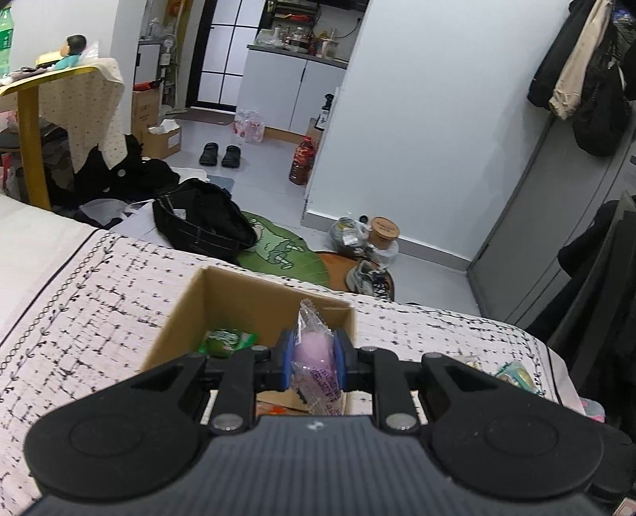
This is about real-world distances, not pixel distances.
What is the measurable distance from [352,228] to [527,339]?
2.928 feet

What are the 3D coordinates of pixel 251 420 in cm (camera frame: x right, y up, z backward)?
(-1.5, -3.7, -6.2)

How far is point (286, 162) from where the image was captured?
191.9cm

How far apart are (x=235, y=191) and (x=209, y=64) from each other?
6.296ft

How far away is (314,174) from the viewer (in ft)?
4.323

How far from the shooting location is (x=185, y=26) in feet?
6.523

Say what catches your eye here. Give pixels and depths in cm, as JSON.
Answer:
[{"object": "purple-filled packet", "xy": [314, 353], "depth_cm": 12.5}, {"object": "bed", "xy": [80, 302], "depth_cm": 29.3}, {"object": "cardboard box", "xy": [223, 302], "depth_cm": 29.2}]

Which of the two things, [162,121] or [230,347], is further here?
[162,121]

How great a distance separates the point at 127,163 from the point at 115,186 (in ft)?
0.378

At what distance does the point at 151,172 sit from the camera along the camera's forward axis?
3.857 ft

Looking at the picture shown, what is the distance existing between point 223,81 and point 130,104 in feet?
5.010

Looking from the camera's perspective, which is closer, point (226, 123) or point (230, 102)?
point (226, 123)

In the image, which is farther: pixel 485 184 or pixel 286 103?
pixel 286 103

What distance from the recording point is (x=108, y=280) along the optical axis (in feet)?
1.093

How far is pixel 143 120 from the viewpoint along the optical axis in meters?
1.427

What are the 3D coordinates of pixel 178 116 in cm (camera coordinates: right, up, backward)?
(-129.5, 141.3, -234.8)

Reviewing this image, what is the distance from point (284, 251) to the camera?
3.964ft

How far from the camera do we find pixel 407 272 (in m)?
1.344
